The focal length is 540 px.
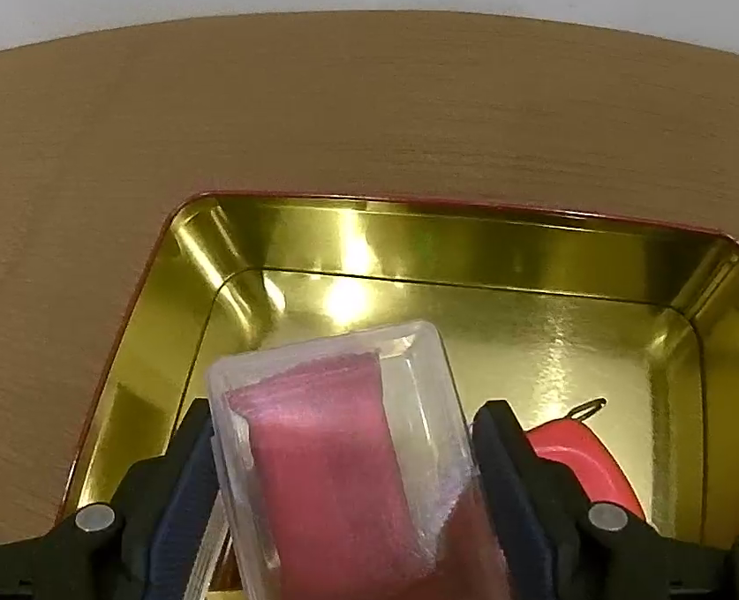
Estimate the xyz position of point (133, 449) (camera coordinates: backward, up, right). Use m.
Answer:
(-0.138, -0.042, -0.065)

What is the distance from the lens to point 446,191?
0.658ft

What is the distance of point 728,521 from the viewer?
121mm

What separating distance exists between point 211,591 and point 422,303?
11.1cm

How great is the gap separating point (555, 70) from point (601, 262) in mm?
116

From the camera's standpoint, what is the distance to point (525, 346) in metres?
0.169

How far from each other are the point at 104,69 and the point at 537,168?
25.7 cm

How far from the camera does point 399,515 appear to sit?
0.330ft

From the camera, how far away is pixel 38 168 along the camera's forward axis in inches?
9.77

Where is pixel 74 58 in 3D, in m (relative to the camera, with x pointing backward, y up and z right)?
(-0.299, 0.158, -0.195)

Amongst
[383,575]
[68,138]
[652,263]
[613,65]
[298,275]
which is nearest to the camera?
[383,575]

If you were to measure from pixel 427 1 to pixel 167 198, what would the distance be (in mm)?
189

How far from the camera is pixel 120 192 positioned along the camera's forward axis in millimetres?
228

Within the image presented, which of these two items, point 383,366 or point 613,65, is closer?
point 383,366

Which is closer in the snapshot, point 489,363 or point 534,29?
point 489,363

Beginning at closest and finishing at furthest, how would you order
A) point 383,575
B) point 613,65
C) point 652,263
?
point 383,575 → point 652,263 → point 613,65

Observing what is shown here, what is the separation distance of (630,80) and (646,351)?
133 mm

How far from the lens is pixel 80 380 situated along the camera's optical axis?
18.5cm

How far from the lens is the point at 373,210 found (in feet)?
0.519

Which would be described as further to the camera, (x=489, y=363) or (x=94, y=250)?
(x=94, y=250)

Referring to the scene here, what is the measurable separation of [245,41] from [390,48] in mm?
84

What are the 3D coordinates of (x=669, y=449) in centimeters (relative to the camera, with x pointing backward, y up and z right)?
(-14.5, -4.7, 9.2)

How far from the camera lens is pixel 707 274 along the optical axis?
148mm
